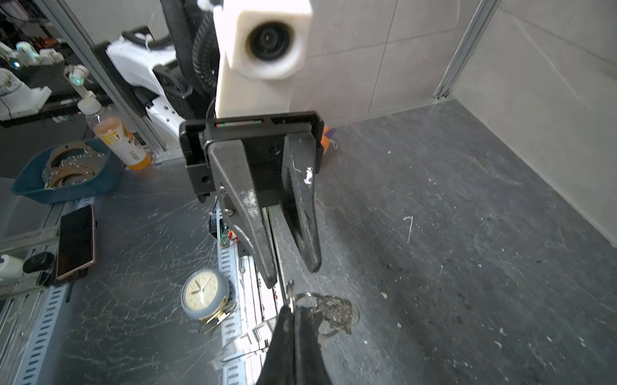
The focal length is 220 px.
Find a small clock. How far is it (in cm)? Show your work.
Location: (204, 298)
Edge pixels: (181, 291), (228, 297)
Apparent span = √((228 − 181)² + (297 − 291)²) = 47 px
True span ≈ 9.1 cm
Distance from the camera = focal length × true span ÷ apparent span = 220 × 9.1 ÷ 47 = 42.6 cm
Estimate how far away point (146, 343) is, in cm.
41.2
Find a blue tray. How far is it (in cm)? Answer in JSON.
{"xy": [101, 182], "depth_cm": 57.7}
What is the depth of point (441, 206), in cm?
53.6
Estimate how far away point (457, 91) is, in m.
0.771
